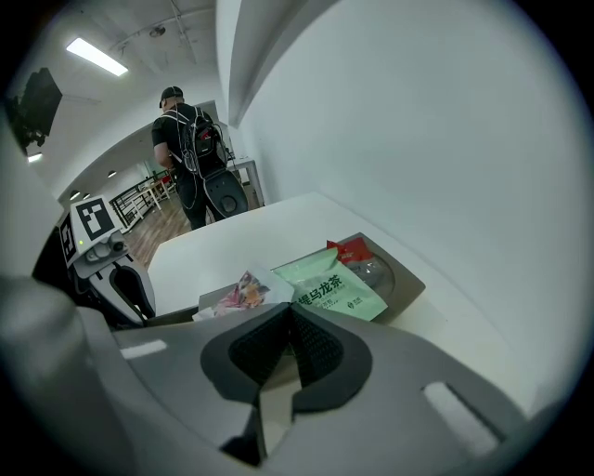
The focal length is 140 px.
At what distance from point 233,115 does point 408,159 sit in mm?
2551

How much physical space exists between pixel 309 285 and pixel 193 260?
1.008 ft

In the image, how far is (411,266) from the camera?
212 millimetres

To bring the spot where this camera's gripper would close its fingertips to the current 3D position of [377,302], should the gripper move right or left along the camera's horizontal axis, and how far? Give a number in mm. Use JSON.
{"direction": "right", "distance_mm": 84}

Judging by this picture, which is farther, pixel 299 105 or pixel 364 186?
pixel 299 105

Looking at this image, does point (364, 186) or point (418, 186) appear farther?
point (364, 186)

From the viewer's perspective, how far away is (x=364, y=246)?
16.9 centimetres

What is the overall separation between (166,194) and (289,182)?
5.602 metres

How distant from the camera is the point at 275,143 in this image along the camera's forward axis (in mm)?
785

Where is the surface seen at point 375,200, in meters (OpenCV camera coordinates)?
(0.190, -0.079, 0.297)

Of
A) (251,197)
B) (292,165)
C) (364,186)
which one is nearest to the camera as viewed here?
(364,186)

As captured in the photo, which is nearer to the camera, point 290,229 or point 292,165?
point 290,229

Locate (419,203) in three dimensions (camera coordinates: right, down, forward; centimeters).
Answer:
(22.6, -5.6, 20.0)

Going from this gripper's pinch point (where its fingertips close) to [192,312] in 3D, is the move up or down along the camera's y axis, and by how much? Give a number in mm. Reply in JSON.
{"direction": "down", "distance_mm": 51}

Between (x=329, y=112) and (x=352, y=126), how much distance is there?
0.316 feet

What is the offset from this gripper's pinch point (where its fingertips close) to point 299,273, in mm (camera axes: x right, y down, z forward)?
(13, -10, 44)

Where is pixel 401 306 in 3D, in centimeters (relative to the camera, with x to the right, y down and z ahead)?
(10.8, 7.2, 11.2)

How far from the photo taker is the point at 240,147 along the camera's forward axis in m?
2.627

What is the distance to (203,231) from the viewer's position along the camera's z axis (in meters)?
0.395

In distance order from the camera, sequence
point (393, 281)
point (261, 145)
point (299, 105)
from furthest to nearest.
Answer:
1. point (261, 145)
2. point (299, 105)
3. point (393, 281)

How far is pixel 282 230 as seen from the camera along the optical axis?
349 mm

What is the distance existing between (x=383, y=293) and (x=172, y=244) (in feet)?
1.773

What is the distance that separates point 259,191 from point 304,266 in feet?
6.862

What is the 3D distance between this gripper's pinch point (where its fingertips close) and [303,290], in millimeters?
34

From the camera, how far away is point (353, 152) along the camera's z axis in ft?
0.993

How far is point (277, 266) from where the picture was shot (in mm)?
261

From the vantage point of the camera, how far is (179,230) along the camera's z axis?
2194 millimetres
